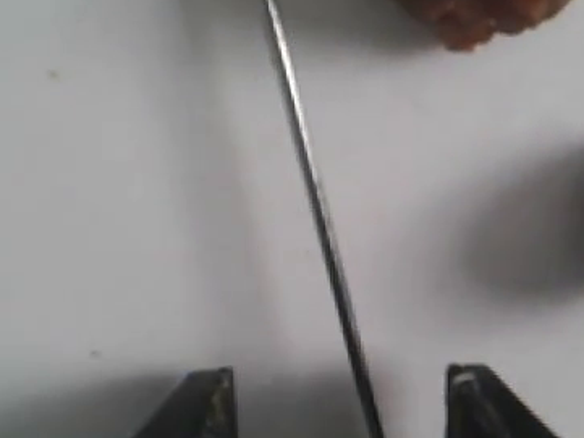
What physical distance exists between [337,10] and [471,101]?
2.4 cm

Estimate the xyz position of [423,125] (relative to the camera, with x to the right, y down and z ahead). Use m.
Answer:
(0.020, -0.014, 0.119)

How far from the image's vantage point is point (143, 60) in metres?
0.114

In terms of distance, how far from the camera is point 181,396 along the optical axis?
4.17 inches

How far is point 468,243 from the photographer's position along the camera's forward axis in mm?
125

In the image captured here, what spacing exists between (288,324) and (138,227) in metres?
0.028

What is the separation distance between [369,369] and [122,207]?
47 millimetres

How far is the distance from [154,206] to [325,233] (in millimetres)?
26

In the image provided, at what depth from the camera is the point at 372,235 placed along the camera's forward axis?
0.123 m

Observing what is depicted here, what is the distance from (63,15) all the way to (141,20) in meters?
0.010

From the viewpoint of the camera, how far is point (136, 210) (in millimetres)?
120

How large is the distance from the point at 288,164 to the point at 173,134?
0.017m

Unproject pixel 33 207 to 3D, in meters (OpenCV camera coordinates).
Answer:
(-0.038, -0.002, 0.119)

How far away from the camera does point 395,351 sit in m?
0.130

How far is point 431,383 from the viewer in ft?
0.433

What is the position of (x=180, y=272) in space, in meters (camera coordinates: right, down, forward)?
(-0.017, 0.008, 0.123)

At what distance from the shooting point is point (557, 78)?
11.8cm

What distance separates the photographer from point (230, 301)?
0.125m
